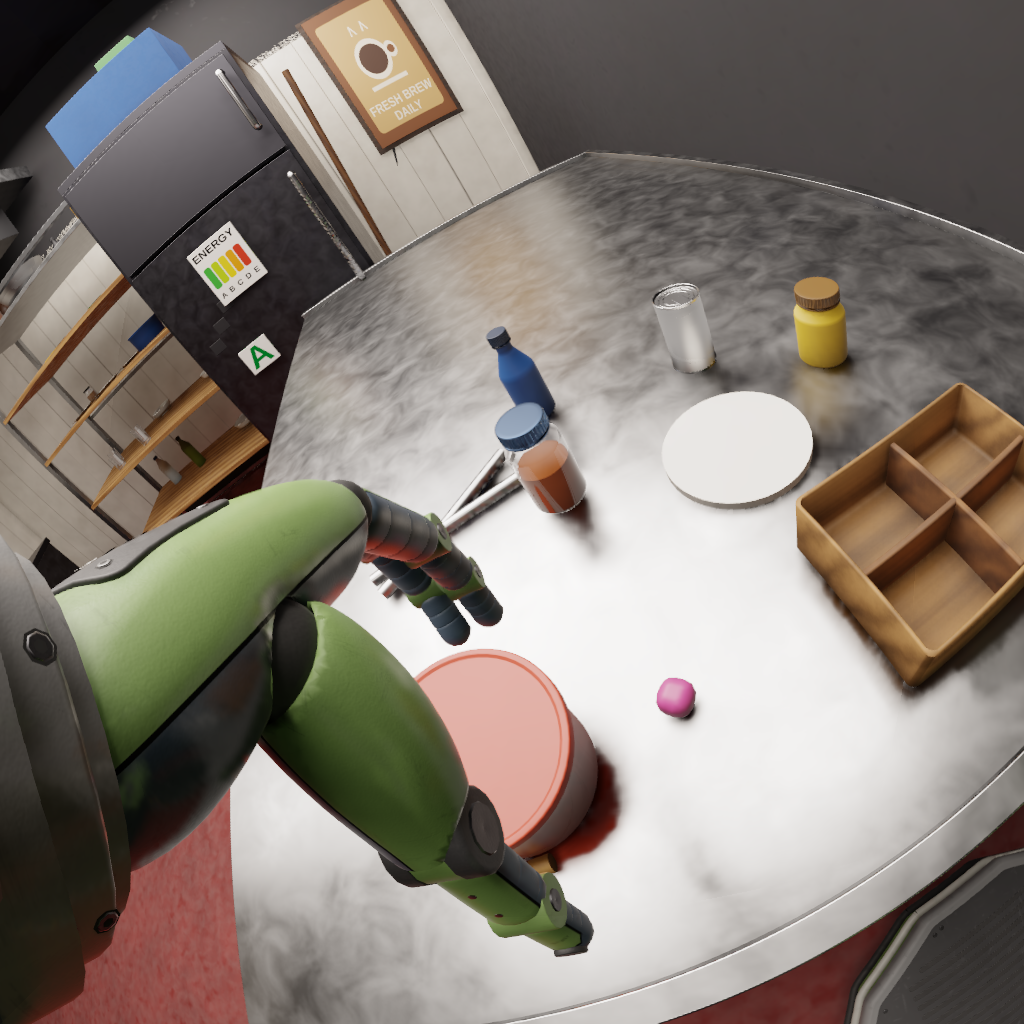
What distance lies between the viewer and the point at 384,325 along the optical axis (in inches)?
48.00

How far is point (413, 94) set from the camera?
2.23 meters

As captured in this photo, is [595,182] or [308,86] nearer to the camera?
[595,182]

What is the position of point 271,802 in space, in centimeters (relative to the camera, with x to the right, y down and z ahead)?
(-25.8, 31.1, 45.0)

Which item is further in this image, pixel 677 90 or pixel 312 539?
pixel 677 90

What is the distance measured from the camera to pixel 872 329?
48.8cm

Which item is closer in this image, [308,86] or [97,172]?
[97,172]

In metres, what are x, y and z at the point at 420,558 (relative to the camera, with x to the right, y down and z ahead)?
(-0.031, 0.016, 0.172)

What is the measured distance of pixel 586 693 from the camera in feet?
1.29

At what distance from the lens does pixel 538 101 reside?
199.5 centimetres

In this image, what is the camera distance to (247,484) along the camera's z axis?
323.0 centimetres

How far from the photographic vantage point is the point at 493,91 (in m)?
2.33

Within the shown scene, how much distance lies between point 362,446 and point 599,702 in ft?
2.01

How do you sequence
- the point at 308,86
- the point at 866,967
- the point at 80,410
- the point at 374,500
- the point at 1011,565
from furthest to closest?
the point at 80,410 → the point at 308,86 → the point at 866,967 → the point at 1011,565 → the point at 374,500

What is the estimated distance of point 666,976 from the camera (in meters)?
0.22

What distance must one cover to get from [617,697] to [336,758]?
0.34 m

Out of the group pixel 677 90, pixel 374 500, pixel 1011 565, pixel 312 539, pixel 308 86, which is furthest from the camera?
pixel 308 86

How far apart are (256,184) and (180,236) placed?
352mm

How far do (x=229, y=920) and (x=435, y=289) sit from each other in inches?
83.76

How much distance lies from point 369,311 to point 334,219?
60.9 cm

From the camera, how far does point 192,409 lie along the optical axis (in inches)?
88.49

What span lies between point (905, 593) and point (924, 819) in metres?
0.17

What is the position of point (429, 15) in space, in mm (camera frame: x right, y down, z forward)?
(-468, -2819, 1930)
